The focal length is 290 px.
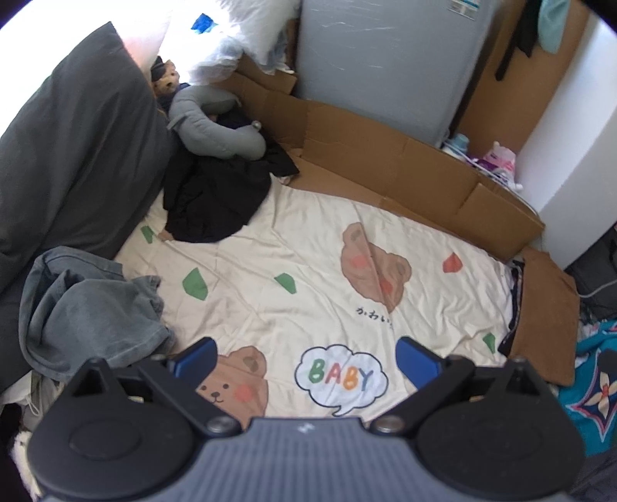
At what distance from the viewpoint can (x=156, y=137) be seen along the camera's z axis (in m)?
0.577

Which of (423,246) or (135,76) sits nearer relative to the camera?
(135,76)

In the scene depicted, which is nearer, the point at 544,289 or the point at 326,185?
the point at 544,289

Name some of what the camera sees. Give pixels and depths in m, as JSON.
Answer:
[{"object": "bed sheet", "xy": [308, 278], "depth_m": 0.649}]

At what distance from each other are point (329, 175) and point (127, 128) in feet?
1.954

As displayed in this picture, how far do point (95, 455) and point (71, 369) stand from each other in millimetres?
554

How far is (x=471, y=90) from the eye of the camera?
0.701 m

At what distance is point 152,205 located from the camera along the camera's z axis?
652 millimetres

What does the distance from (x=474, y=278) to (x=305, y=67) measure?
75.3cm

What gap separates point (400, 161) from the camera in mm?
735

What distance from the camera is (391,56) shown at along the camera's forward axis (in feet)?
1.796

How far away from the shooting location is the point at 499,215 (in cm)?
64.5

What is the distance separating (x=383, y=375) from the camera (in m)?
0.553

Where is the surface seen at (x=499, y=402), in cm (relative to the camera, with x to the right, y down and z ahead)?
(5.1, 3.6, 5.8)

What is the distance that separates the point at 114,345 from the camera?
0.382 meters

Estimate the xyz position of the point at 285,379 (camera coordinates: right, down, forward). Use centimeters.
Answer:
(-4.3, 21.7, 53.6)

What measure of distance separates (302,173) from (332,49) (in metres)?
0.392

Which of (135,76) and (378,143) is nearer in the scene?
(135,76)
